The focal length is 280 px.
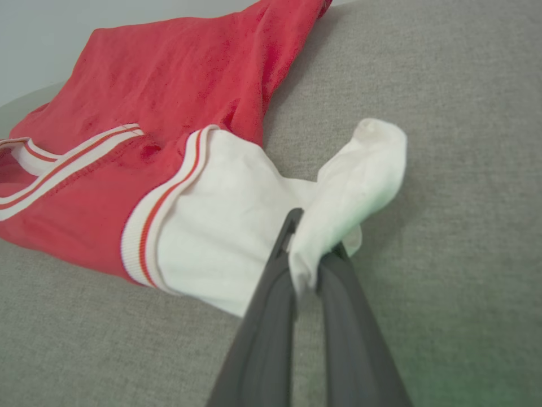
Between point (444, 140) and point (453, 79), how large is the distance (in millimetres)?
48

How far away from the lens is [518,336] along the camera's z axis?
85 mm

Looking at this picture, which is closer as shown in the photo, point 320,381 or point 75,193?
point 320,381

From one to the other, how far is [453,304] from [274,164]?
10.9cm

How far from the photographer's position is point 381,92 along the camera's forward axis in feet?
0.522

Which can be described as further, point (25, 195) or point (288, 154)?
point (25, 195)

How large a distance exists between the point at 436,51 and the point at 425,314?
0.163 meters

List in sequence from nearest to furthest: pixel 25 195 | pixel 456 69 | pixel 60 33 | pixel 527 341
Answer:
pixel 527 341, pixel 456 69, pixel 25 195, pixel 60 33

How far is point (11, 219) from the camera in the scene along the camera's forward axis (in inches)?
7.53

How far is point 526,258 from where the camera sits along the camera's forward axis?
9.4 centimetres

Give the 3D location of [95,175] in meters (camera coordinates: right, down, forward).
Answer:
(-0.113, -0.018, 0.189)

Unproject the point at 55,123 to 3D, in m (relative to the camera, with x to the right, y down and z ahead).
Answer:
(-0.202, -0.075, 0.276)

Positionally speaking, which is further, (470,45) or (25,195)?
(25,195)

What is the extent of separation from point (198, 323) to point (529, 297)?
5.32 inches

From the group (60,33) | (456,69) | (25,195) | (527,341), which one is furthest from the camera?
(60,33)

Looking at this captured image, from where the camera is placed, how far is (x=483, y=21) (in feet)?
0.547

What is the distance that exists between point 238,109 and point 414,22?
0.146 metres

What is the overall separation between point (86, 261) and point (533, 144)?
236 millimetres

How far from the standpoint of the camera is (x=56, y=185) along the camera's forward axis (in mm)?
192

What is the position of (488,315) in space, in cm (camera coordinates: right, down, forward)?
(8.0, 4.1, 9.1)

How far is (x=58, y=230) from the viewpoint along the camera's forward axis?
173mm

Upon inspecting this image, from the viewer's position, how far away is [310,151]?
154mm

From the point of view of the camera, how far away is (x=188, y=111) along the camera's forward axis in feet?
0.705
